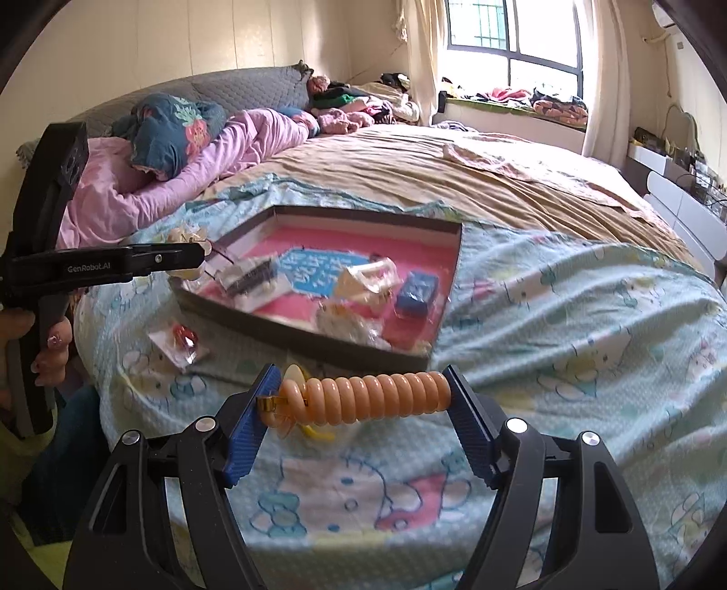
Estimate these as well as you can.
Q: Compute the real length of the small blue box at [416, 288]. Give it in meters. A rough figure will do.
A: About 0.05 meters.
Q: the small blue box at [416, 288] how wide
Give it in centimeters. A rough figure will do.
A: Close to 3 centimeters.
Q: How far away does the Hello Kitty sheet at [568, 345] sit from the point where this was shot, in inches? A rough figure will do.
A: It's 7 inches away.
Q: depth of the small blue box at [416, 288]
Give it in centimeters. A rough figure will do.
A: 25 centimeters or so.
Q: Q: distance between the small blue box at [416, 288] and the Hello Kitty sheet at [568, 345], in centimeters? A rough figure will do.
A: Around 15 centimeters, point to point.
